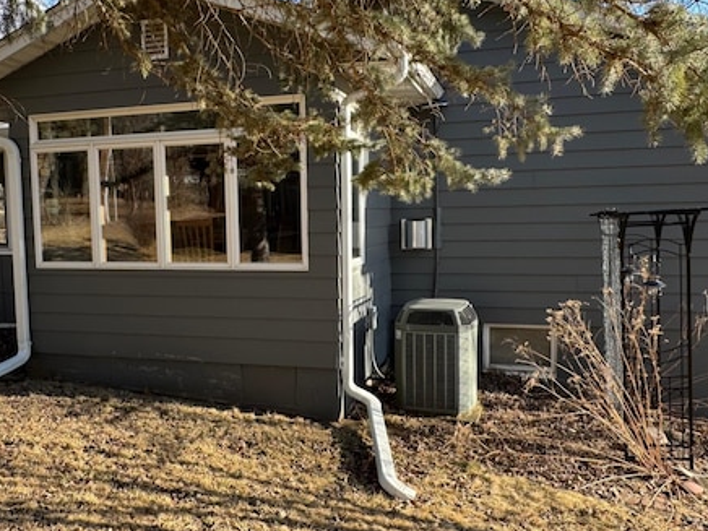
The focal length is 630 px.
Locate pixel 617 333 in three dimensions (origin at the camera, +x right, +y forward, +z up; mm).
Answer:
(1731, 4335, -452)

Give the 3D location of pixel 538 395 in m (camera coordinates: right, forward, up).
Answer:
(1.68, 5.98, -1.20)

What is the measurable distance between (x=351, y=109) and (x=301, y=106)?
15.2 inches

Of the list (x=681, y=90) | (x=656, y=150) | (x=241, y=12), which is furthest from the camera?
(x=656, y=150)

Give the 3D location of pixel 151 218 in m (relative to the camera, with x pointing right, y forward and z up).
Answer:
(-1.68, 5.17, 0.39)

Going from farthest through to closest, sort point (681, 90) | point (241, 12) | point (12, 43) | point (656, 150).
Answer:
point (656, 150) → point (12, 43) → point (241, 12) → point (681, 90)

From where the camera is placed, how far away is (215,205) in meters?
5.03

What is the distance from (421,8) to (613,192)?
10.3 ft

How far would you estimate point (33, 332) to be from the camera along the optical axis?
5481mm

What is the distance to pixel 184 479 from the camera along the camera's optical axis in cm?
373

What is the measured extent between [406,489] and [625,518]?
121 centimetres

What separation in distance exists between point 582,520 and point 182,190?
3.65 meters

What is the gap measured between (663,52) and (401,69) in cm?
145

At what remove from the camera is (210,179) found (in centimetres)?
501

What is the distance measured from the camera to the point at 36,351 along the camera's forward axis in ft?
18.0

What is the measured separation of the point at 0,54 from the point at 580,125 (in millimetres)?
4930

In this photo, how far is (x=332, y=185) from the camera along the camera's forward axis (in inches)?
189

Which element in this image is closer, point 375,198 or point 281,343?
point 281,343

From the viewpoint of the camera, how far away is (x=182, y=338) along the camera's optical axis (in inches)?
204

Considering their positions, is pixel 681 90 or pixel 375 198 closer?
pixel 681 90

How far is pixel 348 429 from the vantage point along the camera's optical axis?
4.75 meters

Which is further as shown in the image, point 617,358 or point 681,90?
point 617,358

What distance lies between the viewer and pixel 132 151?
16.8ft
